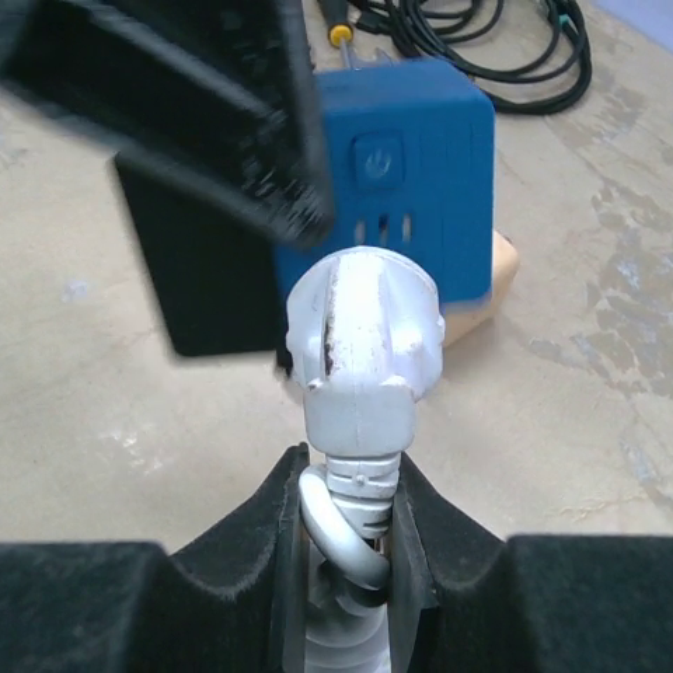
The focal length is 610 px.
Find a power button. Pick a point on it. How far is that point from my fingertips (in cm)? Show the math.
Where the fingertips would meet: pixel (348, 453), depth: about 14.8 cm
Power button: pixel (376, 146), depth: about 14.4 cm
Ahead = object depth - fingertip depth = 14.4 - 14.8 = -0.4 cm
Right of the fingertips: about 0.7 cm
Down from the fingertips: about -7.3 cm
Straight-line distance = sqrt(ahead^2 + right^2 + down^2) = sqrt((-0.4)^2 + 0.7^2 + (-7.3)^2) = 7.3 cm
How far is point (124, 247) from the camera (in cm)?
36.8
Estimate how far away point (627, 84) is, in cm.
49.8
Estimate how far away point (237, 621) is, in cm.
4.9
